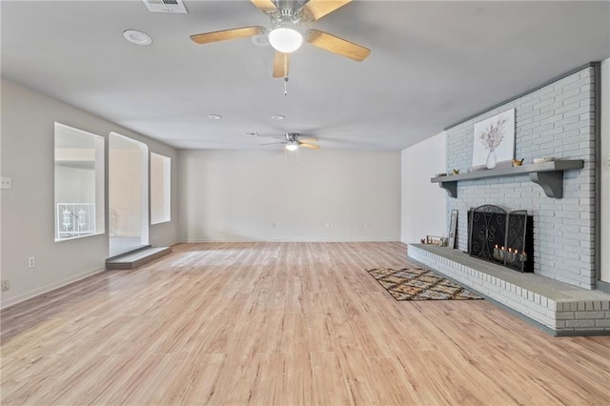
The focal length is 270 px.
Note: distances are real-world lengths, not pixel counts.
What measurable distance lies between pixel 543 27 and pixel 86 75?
4.40 metres

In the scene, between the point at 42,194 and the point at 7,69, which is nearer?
the point at 7,69

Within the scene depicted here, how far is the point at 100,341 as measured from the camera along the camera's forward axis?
7.83 feet

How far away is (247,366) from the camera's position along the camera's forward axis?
80.1 inches

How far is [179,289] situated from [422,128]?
5.10 m

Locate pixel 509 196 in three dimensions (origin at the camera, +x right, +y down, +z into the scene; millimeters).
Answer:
(2887, -87, 3855)

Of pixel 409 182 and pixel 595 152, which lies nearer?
pixel 595 152

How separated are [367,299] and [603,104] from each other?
3228mm

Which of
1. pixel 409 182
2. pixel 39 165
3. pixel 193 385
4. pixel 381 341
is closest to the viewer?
pixel 193 385

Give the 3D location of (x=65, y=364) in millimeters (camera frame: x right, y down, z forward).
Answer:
(-1808, 1218, 2059)

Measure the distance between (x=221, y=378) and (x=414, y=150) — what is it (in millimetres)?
6791

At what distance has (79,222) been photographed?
7.46 m

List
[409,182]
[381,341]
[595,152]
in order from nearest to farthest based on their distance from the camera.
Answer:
[381,341] → [595,152] → [409,182]

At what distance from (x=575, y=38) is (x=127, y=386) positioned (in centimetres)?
443

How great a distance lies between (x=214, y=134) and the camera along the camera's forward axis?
5895 millimetres

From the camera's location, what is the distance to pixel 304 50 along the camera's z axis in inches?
100

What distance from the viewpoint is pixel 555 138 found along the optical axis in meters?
3.20

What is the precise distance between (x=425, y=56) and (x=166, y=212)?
23.3 feet

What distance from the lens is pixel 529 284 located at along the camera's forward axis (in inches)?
117

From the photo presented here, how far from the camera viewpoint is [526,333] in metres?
2.54

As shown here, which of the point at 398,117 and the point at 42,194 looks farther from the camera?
the point at 398,117

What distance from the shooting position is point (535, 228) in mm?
3436

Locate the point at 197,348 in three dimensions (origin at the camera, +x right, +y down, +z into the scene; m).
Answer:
(-0.89, 1.21, 2.28)
